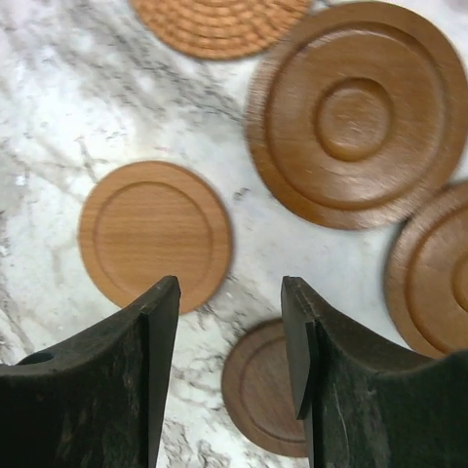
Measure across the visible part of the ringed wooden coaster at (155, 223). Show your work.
Real span ≈ 8.7 cm
Edges: (80, 228), (231, 242)
Span in pixels = √((231 − 80)² + (242 − 228)²) = 152 px
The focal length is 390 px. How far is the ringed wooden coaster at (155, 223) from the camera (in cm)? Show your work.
Distance = focal length × real span ÷ span in pixels = 390 × 8.7 ÷ 152 = 22.3 cm
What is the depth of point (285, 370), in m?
0.222
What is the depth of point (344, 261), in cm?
21.2
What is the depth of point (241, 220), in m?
0.214
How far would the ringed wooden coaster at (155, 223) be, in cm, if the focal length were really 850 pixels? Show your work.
Distance = focal length × real span ÷ span in pixels = 850 × 8.7 ÷ 152 = 48.7 cm
